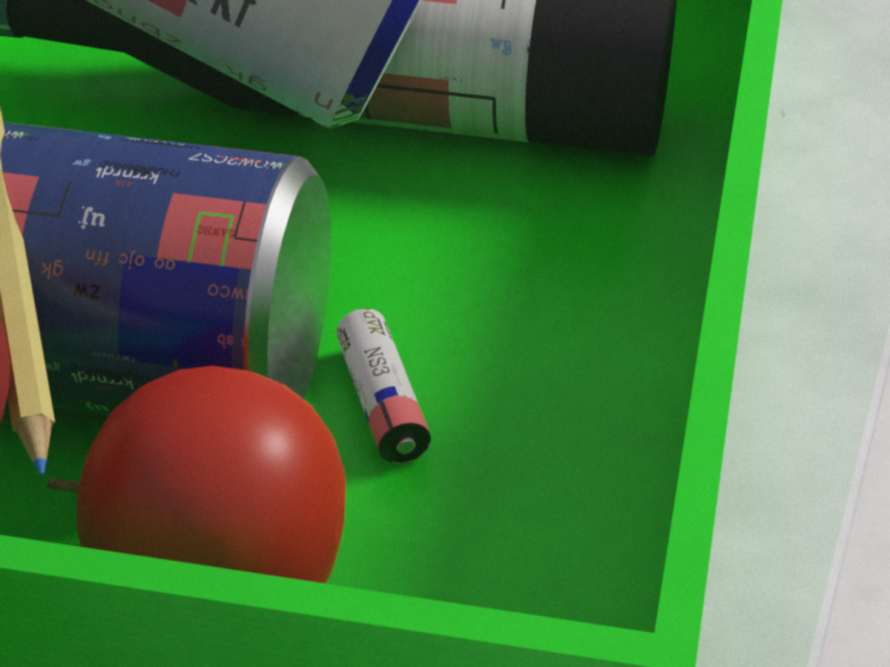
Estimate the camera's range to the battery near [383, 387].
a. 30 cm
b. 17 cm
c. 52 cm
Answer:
c.
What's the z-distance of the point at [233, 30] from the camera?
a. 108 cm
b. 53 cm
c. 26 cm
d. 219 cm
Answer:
b.
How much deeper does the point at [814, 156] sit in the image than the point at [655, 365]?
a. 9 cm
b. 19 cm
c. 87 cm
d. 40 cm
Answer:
a.
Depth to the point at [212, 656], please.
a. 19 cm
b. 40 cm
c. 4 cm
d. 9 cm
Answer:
b.
